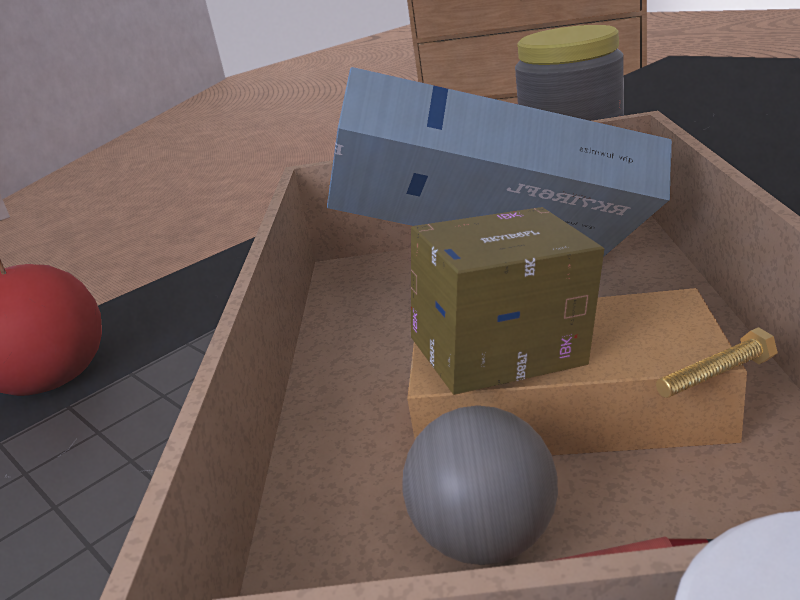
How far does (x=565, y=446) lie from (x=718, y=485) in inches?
2.41

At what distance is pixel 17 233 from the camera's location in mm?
2709

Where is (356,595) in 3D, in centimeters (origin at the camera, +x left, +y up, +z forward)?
(1.1, -7.2, 18.0)

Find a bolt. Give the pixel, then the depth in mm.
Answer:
[720,363], 285 mm

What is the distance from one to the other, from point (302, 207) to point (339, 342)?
0.13 meters

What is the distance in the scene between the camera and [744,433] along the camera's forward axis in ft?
1.03

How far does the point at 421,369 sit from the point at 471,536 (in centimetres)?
9.5

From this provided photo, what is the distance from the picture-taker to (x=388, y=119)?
1.221 ft

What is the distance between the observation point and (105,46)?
3851 mm

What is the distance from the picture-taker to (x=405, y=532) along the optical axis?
0.961ft

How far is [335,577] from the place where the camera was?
0.913 ft

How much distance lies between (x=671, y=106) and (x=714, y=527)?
59.8 centimetres

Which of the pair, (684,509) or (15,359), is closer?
(684,509)

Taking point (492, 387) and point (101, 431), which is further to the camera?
point (101, 431)

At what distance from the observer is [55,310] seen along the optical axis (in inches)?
16.19

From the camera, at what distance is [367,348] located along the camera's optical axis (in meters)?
0.42

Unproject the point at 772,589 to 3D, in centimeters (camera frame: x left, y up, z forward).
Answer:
(-6.3, -4.9, 12.5)

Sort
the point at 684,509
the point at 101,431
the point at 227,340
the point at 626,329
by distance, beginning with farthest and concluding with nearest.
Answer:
the point at 101,431, the point at 626,329, the point at 227,340, the point at 684,509
